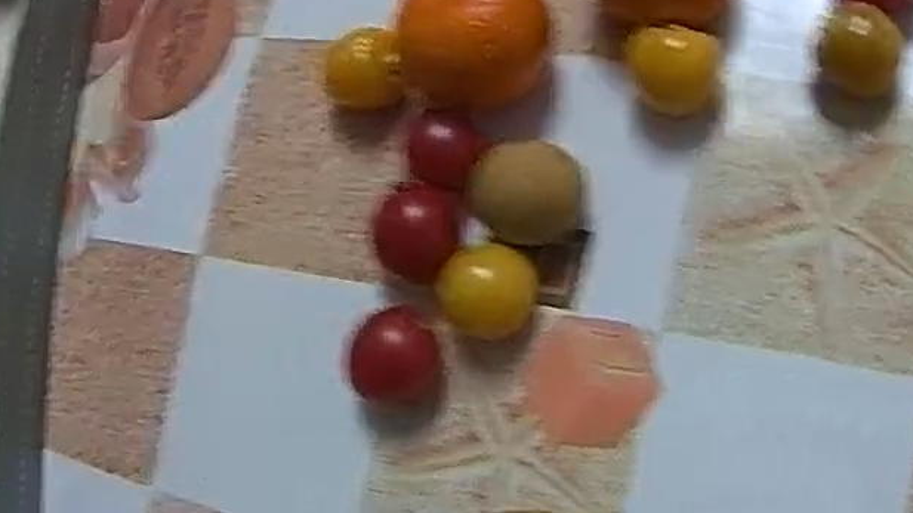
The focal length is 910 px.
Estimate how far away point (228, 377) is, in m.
0.233
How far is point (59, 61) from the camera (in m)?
0.248
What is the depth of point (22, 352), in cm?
23.7
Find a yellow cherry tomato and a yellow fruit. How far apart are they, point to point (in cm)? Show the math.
Yellow cherry tomato: at (490, 281), depth ≈ 20.0 cm
Yellow fruit: at (671, 61), depth ≈ 19.6 cm
Difference across the image ≈ 6.4 cm
Depth difference = 20.0 - 19.6 = 0.4 cm
Total distance = √(difference across the image² + depth difference²) = √(6.4² + 0.4²) = 6.4 cm
